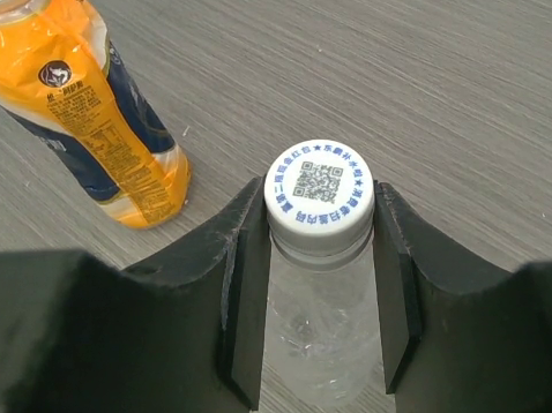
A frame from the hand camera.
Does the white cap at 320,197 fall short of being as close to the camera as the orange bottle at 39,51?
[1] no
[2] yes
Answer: 1
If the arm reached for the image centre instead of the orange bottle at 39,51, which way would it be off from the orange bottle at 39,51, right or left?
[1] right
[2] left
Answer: 1
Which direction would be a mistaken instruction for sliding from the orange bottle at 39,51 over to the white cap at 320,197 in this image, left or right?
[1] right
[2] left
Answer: 2
